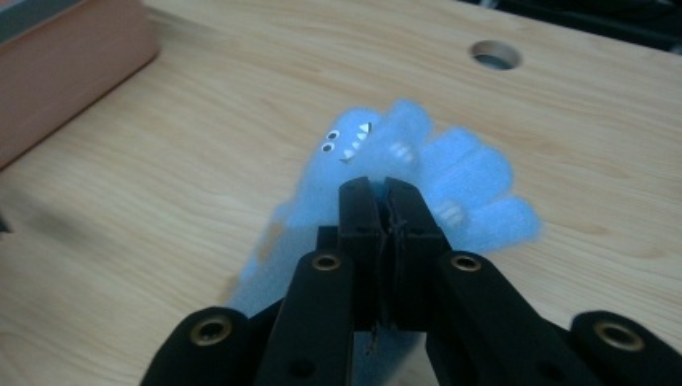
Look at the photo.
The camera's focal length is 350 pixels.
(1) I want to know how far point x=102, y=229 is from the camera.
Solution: 0.227 m
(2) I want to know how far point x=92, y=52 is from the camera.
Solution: 0.273 m
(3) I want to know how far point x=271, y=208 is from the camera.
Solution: 0.239 m
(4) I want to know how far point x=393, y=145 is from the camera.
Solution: 0.106 m
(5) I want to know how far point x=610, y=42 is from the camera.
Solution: 0.360 m
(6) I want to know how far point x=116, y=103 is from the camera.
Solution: 0.296 m
